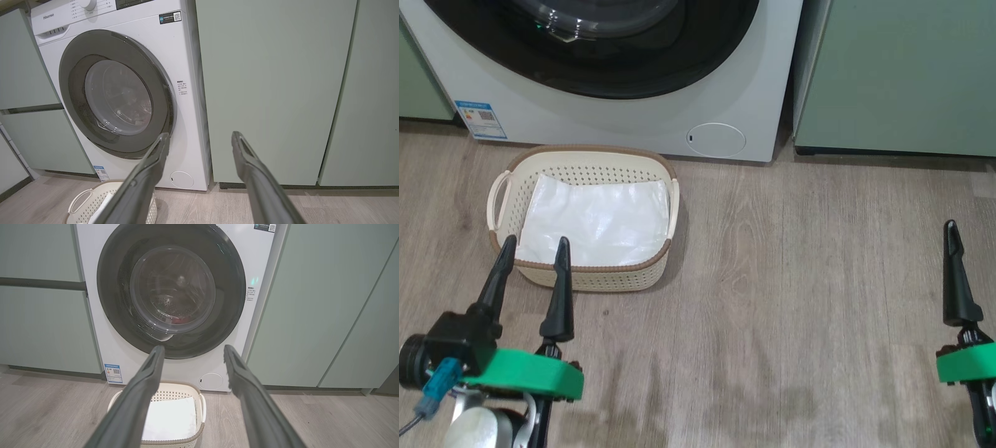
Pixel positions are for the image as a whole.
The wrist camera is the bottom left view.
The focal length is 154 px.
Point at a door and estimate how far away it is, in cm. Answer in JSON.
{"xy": [231, 295], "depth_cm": 51.7}
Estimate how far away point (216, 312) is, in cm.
55.1
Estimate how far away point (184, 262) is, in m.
0.51
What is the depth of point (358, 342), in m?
0.67
